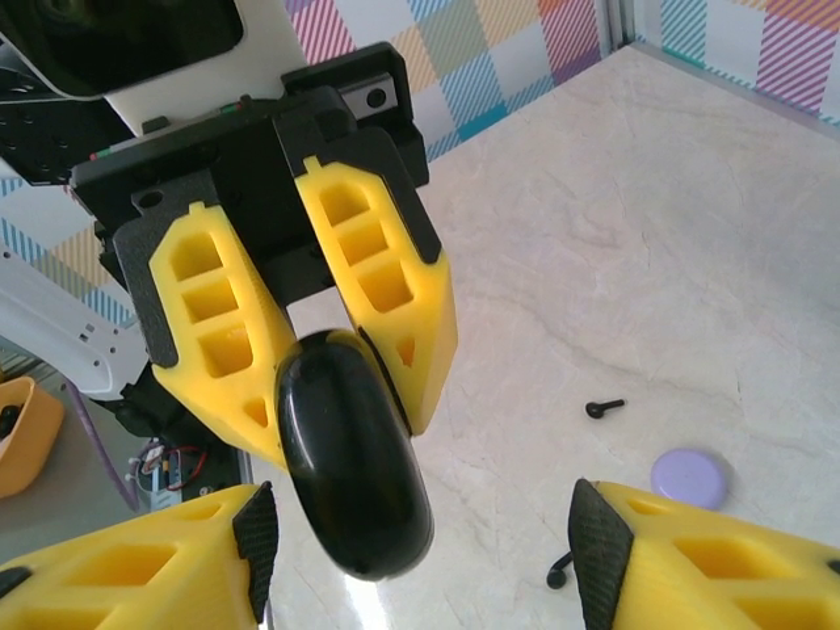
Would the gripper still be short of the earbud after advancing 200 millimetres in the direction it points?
Yes.

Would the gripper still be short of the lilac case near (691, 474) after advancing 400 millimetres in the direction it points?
No.

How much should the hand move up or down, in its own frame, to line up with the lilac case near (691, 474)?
Down: 199 millimetres.

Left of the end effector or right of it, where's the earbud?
Right.

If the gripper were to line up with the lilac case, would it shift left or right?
Right.

